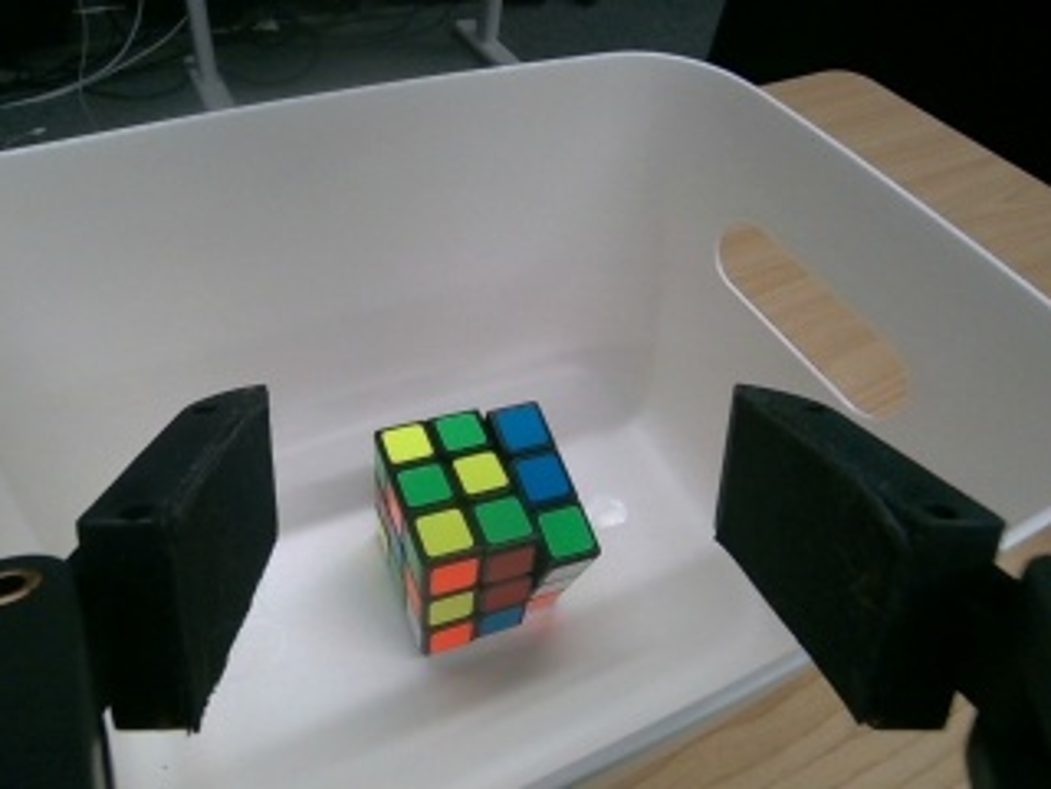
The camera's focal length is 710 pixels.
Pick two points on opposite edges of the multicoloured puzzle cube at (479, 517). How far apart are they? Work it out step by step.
Physical size ≈ 7.6 cm
Endpoints: (443, 415), (517, 622)
Apparent size = √((517 - 443)² + (622 - 415)²) = 220 px
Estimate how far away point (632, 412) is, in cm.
32.0
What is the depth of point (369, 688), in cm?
24.2
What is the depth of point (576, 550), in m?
0.22
